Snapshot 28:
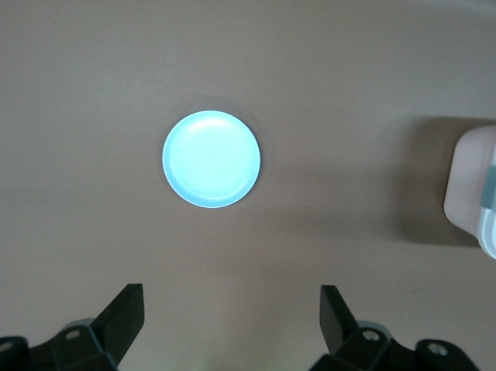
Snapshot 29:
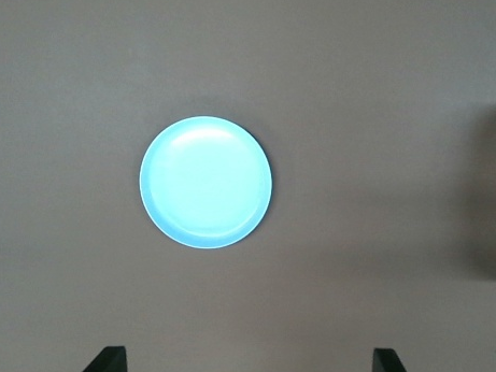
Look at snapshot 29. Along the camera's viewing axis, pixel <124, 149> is 24.2 in out.
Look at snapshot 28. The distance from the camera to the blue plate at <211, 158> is 23.1 in.
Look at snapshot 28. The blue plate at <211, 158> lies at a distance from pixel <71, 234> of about 13.2 in.
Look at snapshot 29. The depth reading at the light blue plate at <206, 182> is 23.8 in.
